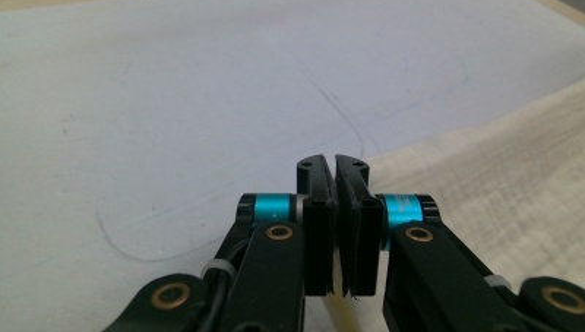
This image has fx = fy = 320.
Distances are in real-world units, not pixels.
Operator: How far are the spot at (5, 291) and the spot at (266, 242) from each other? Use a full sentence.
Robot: Going straight from the spot at (5, 291) to the spot at (266, 242) covers 121 mm.
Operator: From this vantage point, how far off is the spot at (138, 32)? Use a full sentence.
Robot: The photo places the spot at (138, 32) at a depth of 228 mm.
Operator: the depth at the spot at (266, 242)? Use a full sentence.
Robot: From the lens, the spot at (266, 242) is about 66 mm away.
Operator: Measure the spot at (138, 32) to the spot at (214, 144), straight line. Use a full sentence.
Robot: The estimated distance from the spot at (214, 144) to the spot at (138, 32) is 119 mm.
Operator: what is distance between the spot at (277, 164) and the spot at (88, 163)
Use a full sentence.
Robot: The spot at (277, 164) and the spot at (88, 163) are 94 mm apart.
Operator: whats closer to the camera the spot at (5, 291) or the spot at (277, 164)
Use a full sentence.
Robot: Of the spot at (5, 291) and the spot at (277, 164), the lower depth value goes to the spot at (5, 291).
